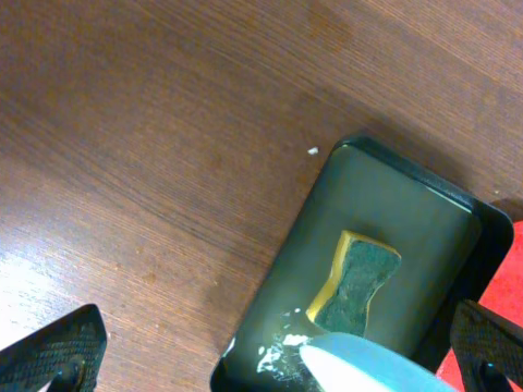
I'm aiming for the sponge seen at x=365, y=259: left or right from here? Confirmed: right.
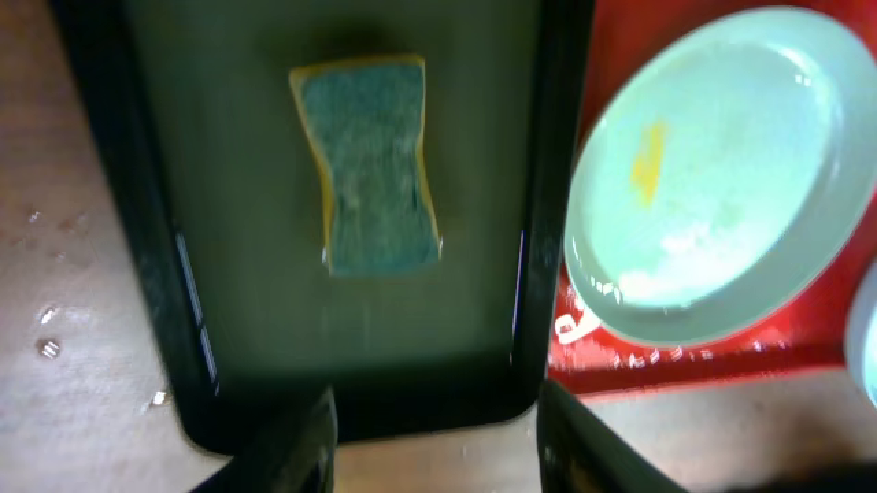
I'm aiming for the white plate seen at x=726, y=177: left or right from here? Confirmed: right.
